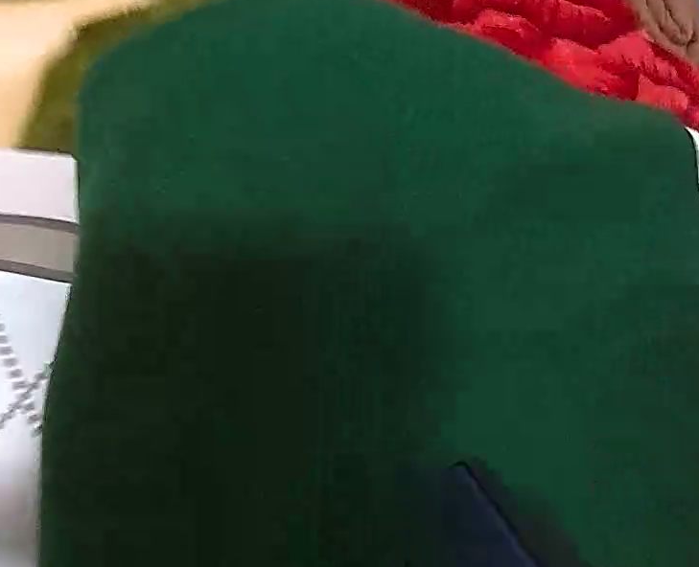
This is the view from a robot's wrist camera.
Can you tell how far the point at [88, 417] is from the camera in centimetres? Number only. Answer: 11.8
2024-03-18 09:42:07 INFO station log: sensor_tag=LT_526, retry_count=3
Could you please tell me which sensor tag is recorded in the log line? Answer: The recorded sensor tag is LT_526.
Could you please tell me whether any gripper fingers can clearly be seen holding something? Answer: No, none clearly seen.
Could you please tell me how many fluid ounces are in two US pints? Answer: 32 US fluid ounces.
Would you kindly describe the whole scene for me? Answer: A large piece of dark green fabric fills most of the view, with a dark shadow over its lower left part. Bright red, puffy or bunched material shows behind it at the top right, and a white surface with grey markings is at the left. A small dark blue pointed shape pokes in at the bottom.
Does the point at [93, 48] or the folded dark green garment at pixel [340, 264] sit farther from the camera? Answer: point at [93, 48]
